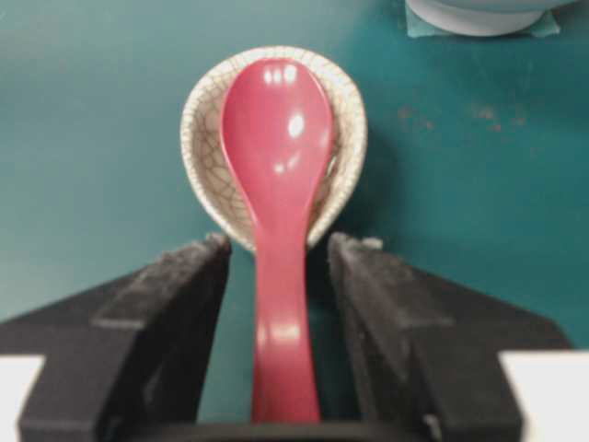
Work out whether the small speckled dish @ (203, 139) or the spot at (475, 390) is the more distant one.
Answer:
the small speckled dish @ (203, 139)
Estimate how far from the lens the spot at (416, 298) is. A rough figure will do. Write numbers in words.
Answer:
ten centimetres
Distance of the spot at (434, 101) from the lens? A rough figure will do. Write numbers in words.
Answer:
twenty-three centimetres
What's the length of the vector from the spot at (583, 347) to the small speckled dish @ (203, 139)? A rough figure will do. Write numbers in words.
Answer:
thirteen centimetres
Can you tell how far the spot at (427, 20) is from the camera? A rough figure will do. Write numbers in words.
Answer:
twenty-five centimetres
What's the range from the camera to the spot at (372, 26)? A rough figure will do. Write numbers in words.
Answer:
twenty-six centimetres
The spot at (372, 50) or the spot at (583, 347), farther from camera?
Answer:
the spot at (372, 50)
